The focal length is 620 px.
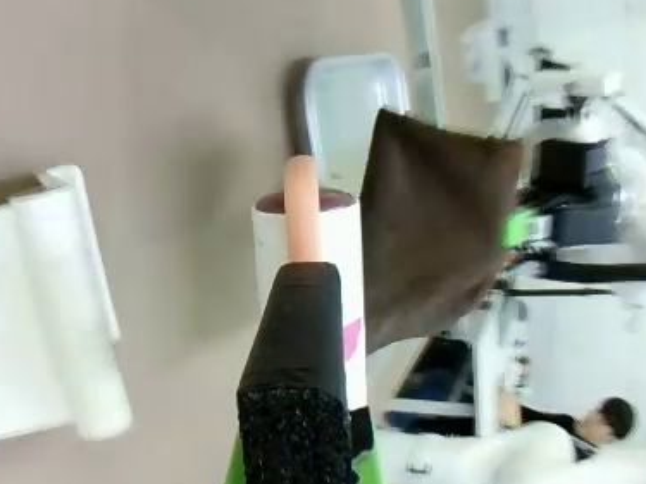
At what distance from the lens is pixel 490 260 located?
15.63 inches

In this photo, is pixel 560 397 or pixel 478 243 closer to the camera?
pixel 478 243

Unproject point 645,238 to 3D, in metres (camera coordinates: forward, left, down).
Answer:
(0.551, -0.311, -0.005)

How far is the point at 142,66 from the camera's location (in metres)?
0.397

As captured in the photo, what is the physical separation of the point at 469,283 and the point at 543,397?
12.677ft

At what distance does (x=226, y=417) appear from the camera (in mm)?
483

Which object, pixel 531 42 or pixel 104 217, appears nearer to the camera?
pixel 104 217

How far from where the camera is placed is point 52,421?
9.93 inches

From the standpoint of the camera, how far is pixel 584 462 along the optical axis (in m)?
0.855

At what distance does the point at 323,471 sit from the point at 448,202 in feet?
1.014

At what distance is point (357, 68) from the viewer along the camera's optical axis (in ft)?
2.395

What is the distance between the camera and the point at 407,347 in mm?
925

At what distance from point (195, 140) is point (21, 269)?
23.7 centimetres

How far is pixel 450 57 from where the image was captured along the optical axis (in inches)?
80.19

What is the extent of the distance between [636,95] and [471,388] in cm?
198.6

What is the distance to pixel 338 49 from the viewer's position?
700mm

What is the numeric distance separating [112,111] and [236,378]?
0.239 metres

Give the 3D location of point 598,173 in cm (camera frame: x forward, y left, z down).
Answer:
(49.7, -23.5, -5.9)

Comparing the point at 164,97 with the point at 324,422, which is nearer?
the point at 324,422

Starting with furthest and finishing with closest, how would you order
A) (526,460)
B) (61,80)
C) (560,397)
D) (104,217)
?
(560,397), (526,460), (104,217), (61,80)

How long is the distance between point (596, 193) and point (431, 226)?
0.636 feet

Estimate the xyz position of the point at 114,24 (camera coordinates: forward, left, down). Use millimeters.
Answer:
(372, 131, -141)

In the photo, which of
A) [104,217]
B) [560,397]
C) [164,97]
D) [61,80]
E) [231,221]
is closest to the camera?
[61,80]
